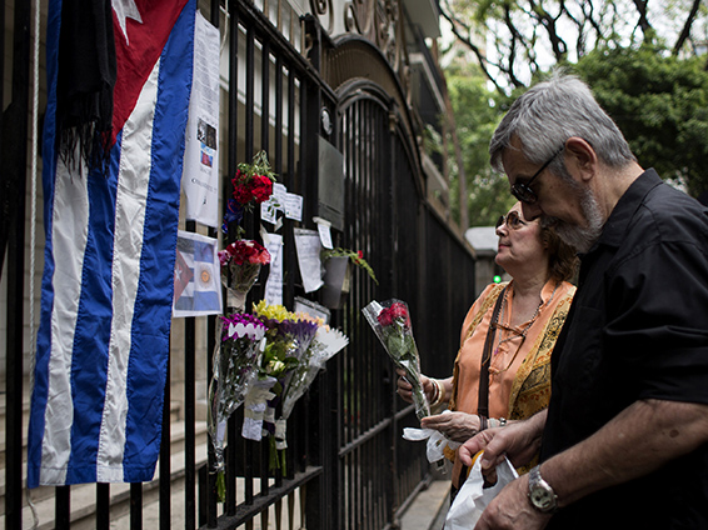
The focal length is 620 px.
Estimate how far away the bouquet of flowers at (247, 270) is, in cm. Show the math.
Opposite edges: (242, 239), (242, 310)
True size ≈ 27.5 cm
Size in the image = 310 − 239 = 71 px
Depth = focal length × true size / size in the image = 620 × 27.5 / 71 = 240.1 cm
